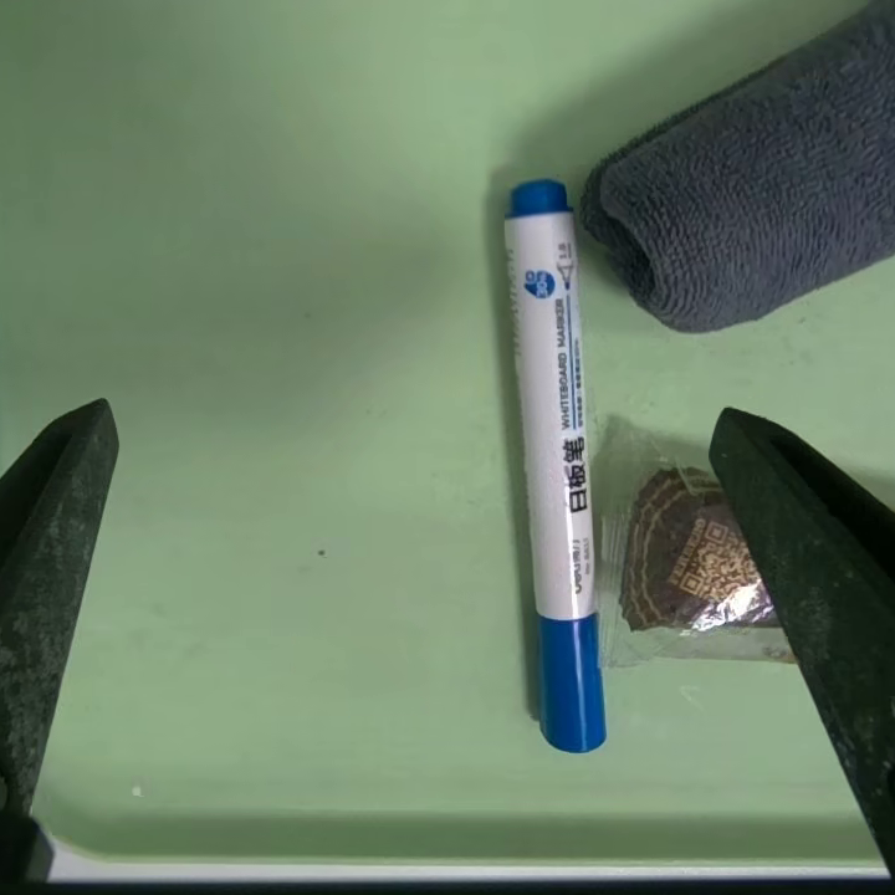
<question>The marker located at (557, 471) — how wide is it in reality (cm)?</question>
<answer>1.5 centimeters</answer>
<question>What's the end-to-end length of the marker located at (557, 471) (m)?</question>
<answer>0.145 meters</answer>
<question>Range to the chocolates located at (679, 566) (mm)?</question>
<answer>188 millimeters</answer>
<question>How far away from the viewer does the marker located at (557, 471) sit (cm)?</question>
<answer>19.6 centimeters</answer>
